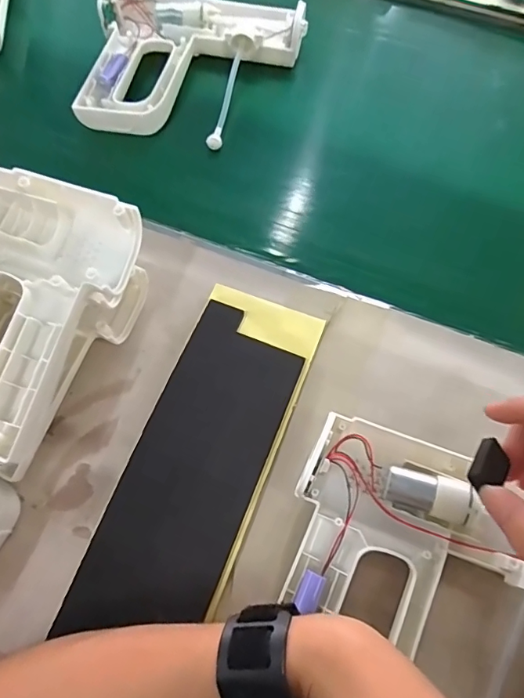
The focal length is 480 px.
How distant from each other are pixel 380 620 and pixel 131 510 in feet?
0.59

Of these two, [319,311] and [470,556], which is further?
[319,311]

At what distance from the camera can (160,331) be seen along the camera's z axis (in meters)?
0.39

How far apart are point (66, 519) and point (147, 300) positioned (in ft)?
0.58

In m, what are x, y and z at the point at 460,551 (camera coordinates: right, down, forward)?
(0.131, 0.133, 0.318)

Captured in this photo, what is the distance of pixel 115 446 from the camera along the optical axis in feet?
1.18

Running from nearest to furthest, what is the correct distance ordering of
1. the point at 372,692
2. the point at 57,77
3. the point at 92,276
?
the point at 372,692 < the point at 92,276 < the point at 57,77

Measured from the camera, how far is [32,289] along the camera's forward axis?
1.029 ft

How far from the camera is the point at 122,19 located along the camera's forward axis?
1.710ft

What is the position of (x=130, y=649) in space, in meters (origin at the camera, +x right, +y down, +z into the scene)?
(-0.071, 0.161, 0.257)

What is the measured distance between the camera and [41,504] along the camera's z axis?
13.50 inches

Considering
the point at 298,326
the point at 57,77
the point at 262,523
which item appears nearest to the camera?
the point at 262,523

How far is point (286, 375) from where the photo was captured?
1.221 ft

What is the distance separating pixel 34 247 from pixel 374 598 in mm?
336

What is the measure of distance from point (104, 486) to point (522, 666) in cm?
30.8

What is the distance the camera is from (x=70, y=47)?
0.63m

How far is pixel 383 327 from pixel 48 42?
0.57m

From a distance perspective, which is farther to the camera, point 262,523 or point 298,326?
point 298,326

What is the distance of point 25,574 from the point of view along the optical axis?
32.9cm

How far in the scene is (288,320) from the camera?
0.39 metres

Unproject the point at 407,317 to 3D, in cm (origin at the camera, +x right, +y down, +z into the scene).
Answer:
(12.1, -2.6, 39.9)

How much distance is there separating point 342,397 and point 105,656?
228 mm
